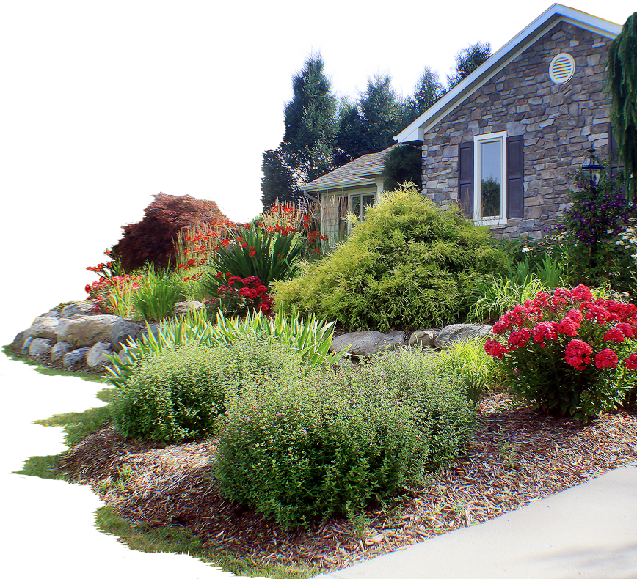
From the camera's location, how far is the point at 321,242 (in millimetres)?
9445

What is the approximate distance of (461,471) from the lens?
10.7ft

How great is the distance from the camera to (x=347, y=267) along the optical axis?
6.32 metres

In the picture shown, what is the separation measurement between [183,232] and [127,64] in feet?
27.8

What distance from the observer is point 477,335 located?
547cm

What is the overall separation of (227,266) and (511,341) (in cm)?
471

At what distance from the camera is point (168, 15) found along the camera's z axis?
18438mm

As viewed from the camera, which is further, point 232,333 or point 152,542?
point 232,333

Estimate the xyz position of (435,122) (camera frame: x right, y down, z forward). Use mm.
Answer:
(2685, -3847, 11602)

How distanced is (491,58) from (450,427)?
968 cm

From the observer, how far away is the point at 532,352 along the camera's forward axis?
413cm

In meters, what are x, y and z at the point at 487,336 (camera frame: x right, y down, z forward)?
(1.81, 0.50, 5.40)

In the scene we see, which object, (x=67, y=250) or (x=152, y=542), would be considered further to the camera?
(x=67, y=250)

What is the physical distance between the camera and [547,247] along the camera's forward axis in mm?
8391

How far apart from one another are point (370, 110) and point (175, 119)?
35209 millimetres

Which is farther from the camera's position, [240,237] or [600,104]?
[600,104]

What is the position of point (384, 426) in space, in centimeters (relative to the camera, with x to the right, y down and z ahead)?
(38, 79, 292)

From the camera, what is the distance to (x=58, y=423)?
4957 millimetres

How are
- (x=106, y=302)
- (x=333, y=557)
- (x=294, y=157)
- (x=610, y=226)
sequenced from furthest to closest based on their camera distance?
1. (x=294, y=157)
2. (x=106, y=302)
3. (x=610, y=226)
4. (x=333, y=557)

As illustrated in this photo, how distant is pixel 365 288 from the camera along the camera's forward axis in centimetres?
612

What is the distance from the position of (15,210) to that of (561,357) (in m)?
13.6

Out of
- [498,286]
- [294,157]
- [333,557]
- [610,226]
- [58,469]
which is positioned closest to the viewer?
[333,557]

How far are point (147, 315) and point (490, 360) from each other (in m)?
5.40
